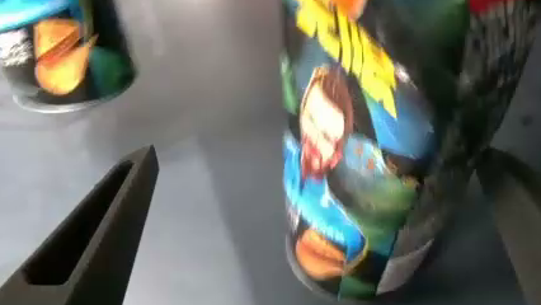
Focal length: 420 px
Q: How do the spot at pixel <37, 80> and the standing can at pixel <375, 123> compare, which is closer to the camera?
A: The standing can at pixel <375, 123>.
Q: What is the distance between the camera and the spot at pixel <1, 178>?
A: 0.281 meters.
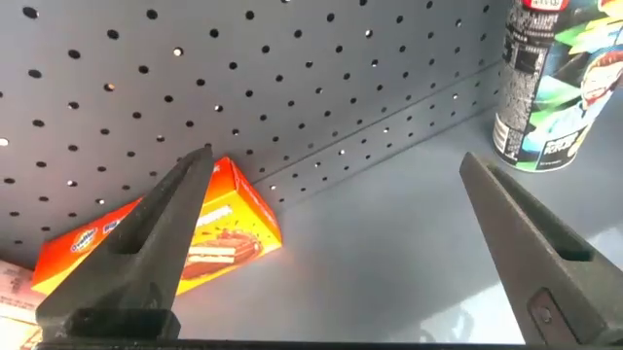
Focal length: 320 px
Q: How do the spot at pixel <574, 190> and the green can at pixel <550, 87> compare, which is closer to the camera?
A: The green can at pixel <550, 87>.
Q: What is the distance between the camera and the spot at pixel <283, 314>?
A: 0.275 meters.
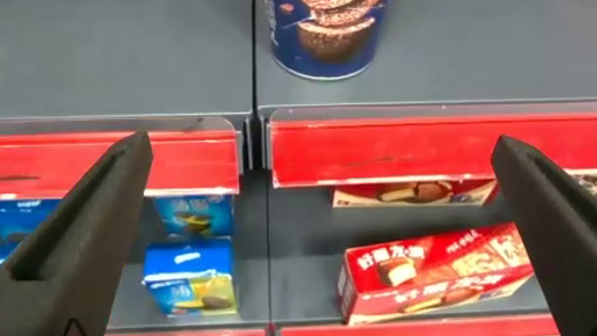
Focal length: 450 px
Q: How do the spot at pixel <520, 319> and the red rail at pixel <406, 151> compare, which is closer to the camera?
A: The red rail at pixel <406, 151>.
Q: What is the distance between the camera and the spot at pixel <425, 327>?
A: 0.582 meters.
